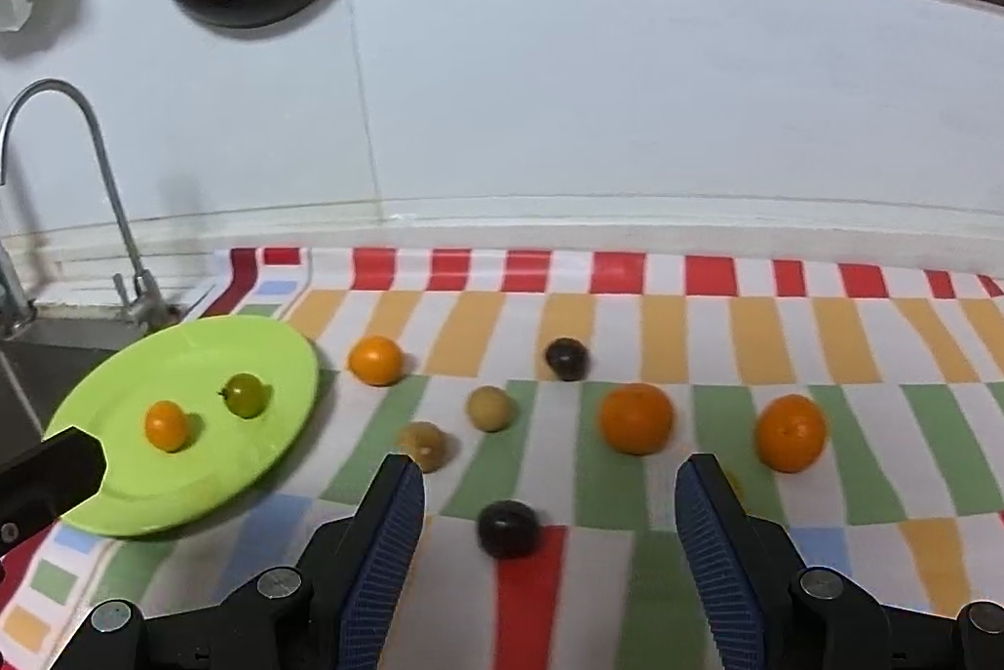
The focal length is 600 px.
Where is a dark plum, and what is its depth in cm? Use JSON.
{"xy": [509, 528], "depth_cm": 26.1}
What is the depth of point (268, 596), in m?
0.070
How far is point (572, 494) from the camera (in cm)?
30.1
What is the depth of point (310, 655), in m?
0.064
